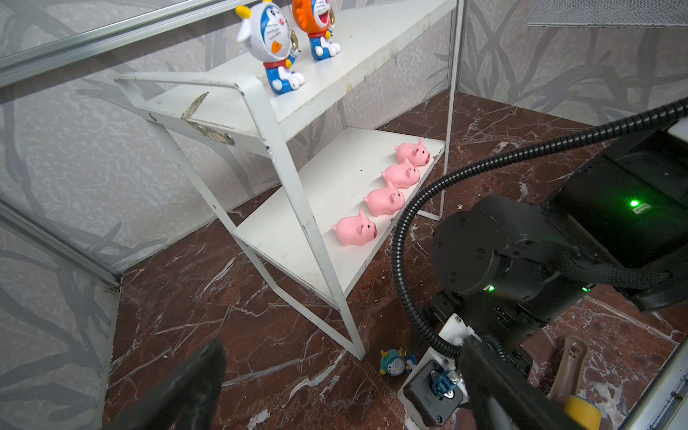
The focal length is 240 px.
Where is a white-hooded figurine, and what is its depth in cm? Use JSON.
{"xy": [266, 33], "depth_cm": 13.6}
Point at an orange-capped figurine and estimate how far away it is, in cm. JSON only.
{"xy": [314, 14], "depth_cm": 17.2}
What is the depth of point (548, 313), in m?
0.193
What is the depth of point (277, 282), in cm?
47.2
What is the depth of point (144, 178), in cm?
55.8
